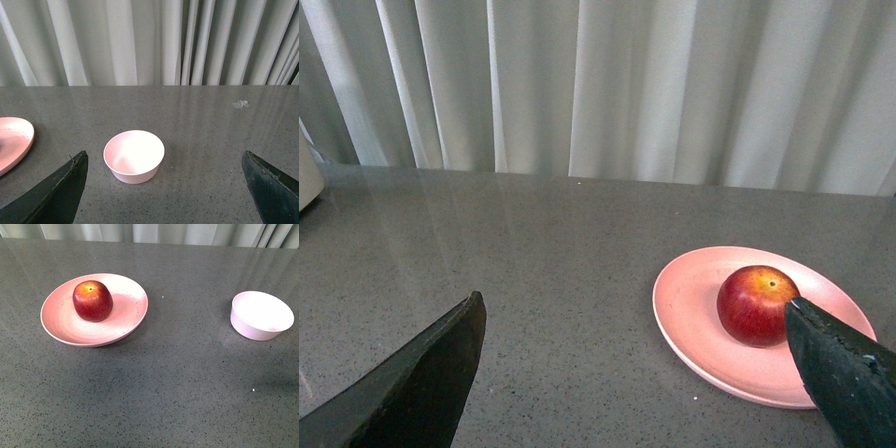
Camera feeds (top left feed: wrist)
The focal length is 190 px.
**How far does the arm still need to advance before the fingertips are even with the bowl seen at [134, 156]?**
around 0.236 metres

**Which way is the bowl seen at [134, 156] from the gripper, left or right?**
left

